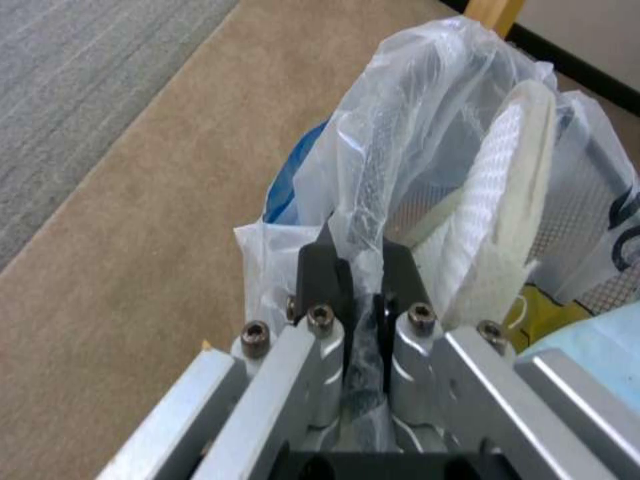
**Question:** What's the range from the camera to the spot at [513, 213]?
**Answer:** around 4.6 inches

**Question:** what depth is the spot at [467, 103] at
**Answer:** around 5.8 inches

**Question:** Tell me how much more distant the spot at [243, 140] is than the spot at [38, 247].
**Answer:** around 6.6 inches

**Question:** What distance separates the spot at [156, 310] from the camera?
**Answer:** around 18.5 inches

